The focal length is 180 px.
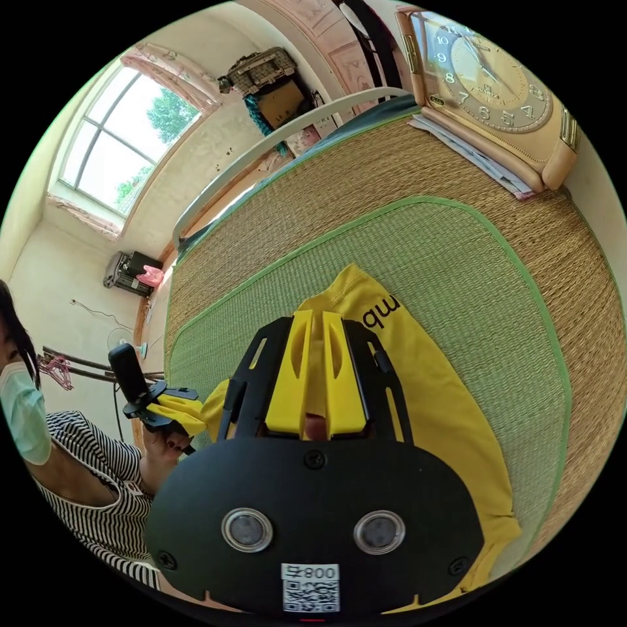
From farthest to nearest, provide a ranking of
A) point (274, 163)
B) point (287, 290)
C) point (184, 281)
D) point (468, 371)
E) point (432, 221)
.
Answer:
point (274, 163), point (184, 281), point (287, 290), point (432, 221), point (468, 371)

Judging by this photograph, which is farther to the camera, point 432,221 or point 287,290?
point 287,290

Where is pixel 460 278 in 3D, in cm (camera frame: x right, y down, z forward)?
(17.4, -4.9, 17.5)

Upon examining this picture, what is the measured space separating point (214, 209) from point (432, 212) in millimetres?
3158

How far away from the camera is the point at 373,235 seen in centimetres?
24.2

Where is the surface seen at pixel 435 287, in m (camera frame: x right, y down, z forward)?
(0.143, -0.039, 0.189)

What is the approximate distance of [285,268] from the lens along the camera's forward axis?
30.4 cm

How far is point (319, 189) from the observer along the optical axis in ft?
1.06

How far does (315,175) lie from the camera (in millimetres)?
345

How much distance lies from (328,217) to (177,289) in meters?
0.54

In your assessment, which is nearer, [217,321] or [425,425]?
[425,425]

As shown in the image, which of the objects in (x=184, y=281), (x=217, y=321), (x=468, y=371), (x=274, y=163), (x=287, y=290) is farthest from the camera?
(x=274, y=163)

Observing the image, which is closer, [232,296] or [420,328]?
[420,328]

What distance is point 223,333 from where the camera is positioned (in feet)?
1.12

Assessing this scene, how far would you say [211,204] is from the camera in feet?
7.66

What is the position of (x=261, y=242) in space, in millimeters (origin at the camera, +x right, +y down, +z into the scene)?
(-114, -163, 359)

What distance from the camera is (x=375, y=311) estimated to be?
205 mm

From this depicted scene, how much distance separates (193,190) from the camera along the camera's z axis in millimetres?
2114

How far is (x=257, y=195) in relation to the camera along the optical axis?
1.412 feet

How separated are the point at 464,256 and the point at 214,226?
64.6 cm

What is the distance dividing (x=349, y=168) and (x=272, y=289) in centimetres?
30.2

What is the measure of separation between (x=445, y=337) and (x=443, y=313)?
28 millimetres

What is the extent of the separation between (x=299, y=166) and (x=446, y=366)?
0.53m
